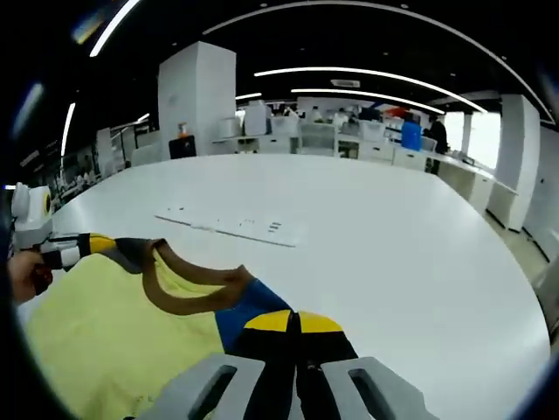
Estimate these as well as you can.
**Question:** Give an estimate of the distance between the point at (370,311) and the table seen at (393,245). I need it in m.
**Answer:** Estimated: 0.11 m.

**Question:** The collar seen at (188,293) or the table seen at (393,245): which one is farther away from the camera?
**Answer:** The table is the farther one.

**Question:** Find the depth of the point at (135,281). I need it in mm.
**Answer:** Depth: 151 mm.

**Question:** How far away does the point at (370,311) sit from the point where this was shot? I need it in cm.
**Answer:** Estimated at 14 cm.

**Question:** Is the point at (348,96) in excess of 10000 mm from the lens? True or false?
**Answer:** False.

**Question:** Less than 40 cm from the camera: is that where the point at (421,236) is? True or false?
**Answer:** True.

